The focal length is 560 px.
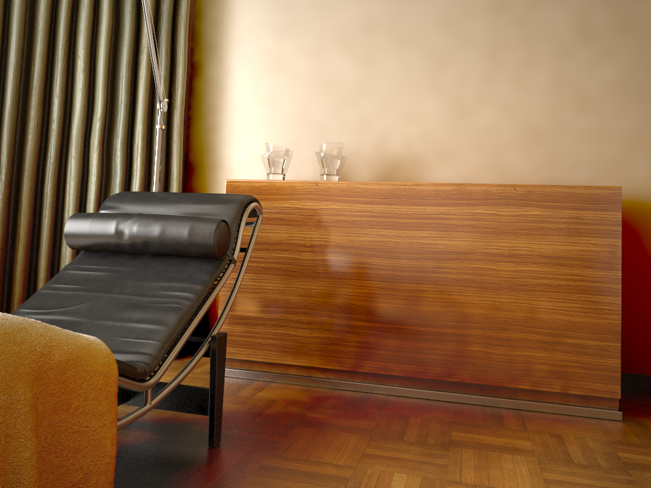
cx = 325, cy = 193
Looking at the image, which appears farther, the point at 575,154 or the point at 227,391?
the point at 575,154

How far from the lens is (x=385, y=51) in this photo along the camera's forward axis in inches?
115

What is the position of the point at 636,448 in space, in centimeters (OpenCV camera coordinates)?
(102, 84, 185)

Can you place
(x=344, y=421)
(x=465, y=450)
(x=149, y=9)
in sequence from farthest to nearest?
(x=149, y=9) → (x=344, y=421) → (x=465, y=450)

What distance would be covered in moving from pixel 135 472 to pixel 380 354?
1.13 meters

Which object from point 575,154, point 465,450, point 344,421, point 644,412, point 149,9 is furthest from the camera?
point 149,9

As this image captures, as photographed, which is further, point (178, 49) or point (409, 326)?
point (178, 49)

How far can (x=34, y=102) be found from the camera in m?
2.61

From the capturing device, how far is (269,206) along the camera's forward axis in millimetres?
2540

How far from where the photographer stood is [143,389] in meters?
1.37

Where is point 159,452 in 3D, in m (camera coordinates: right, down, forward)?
(-0.49, 0.77, 1.66)

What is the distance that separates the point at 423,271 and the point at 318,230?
1.59 ft

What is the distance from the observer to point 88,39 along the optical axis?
108 inches

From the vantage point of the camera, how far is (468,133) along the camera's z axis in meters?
2.78

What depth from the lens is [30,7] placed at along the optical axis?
8.76 ft

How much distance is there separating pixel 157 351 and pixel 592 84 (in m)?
2.27

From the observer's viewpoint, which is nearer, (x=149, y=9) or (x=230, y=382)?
(x=230, y=382)

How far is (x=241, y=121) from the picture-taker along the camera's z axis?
3.09 metres

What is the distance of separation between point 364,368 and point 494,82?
1504mm

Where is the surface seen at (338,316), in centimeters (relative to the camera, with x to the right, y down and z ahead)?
(6, 53, 242)

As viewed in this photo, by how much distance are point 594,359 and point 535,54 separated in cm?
143

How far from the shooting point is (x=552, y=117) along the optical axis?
2.69 metres

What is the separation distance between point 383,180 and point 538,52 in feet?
3.18
